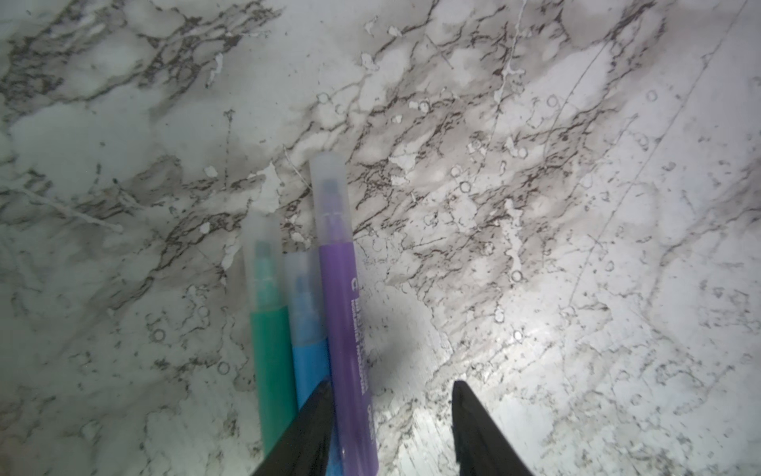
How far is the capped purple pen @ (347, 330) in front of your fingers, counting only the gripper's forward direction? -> About 2.1 centimetres.
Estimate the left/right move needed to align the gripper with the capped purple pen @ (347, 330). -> Roughly 1.8 centimetres left for the capped purple pen @ (347, 330).
